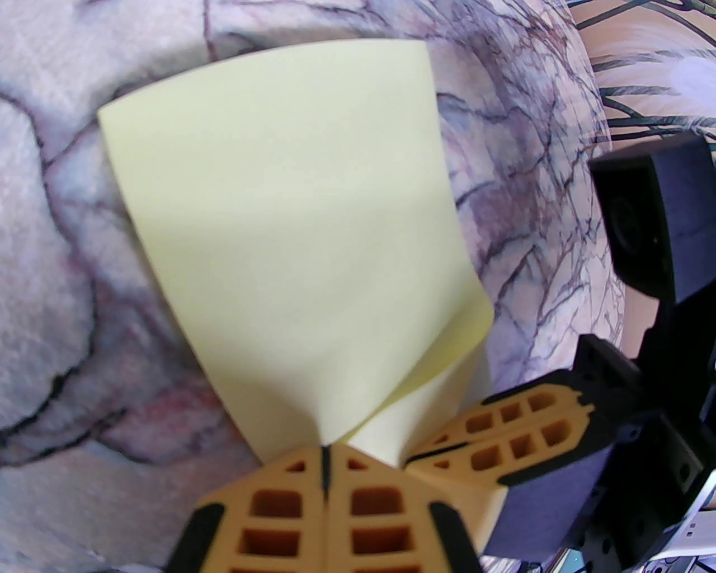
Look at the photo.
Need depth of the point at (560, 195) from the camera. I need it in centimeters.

20.2 centimetres.

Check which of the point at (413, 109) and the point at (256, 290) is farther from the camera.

The point at (413, 109).

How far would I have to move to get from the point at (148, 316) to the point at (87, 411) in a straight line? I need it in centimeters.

2.5 centimetres.

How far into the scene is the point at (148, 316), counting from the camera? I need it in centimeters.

6.9 centimetres.

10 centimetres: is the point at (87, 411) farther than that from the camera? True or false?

False.

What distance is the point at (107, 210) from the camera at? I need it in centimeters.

6.3 centimetres.

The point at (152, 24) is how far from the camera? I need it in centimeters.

6.4 centimetres.

